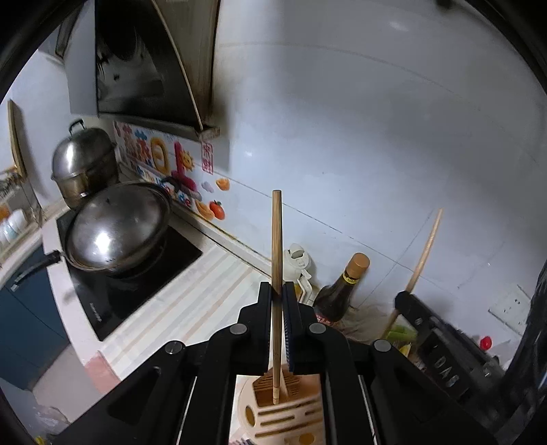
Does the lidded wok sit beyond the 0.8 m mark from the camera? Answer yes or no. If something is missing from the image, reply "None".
no

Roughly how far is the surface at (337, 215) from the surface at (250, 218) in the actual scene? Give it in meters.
0.216

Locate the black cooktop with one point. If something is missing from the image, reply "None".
(102, 301)

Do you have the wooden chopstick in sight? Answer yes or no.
yes

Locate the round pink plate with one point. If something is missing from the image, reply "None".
None

